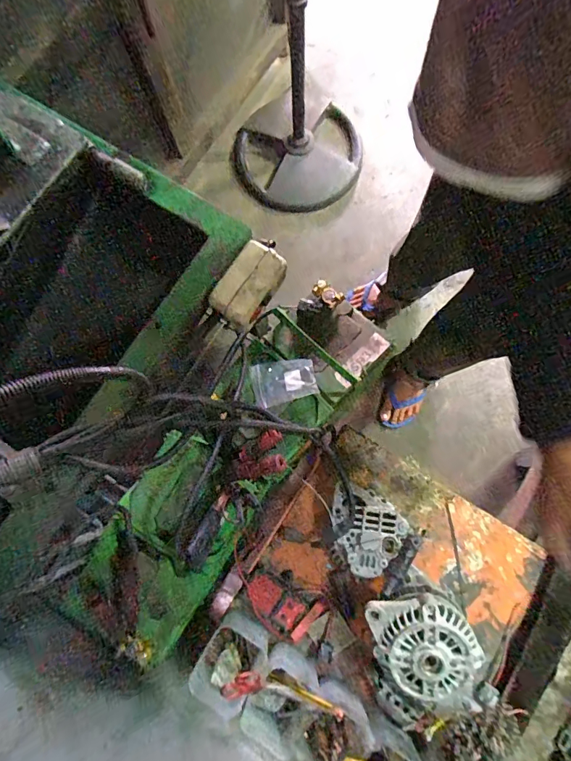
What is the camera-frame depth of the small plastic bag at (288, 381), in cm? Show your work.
Edge pixels: (252, 390), (315, 375)
Physical size across the line of sight ≈ 9.8 cm
Apparent size = √((315 - 252)² + (390 - 375)²) = 65 px
Focal length ≈ 420 px
Depth = focal length × physical size / apparent size = 420 × 9.8 / 65 = 63.3 cm
